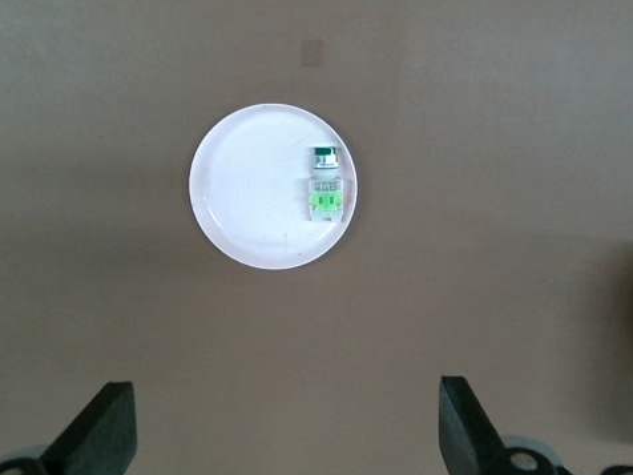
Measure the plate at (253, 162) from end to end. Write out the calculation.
True span ≈ 18.6 cm
Endpoints: (189, 186), (357, 186)
Span in the image = 357 - 189 = 168 px
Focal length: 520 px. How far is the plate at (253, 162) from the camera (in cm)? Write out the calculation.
Depth = focal length × true span / span in the image = 520 × 18.6 / 168 = 57.6 cm
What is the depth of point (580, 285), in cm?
59.8
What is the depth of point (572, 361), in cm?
61.3
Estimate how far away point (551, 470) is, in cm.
10.2
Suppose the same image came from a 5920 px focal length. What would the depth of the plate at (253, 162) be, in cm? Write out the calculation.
Depth = focal length × true span / span in the image = 5920 × 18.6 / 168 = 655.4 cm
